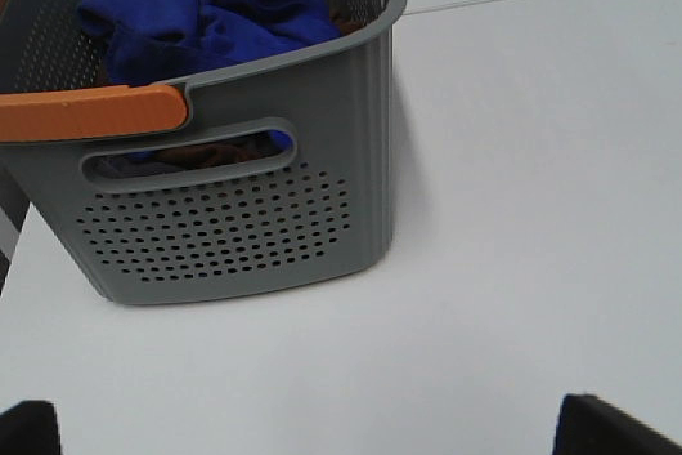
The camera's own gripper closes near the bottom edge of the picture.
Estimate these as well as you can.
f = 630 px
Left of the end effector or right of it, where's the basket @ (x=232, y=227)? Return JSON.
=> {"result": "left"}
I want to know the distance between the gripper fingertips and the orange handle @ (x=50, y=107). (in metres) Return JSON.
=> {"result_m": 0.261}
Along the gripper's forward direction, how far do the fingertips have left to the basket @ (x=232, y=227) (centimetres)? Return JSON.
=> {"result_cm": 29.0}
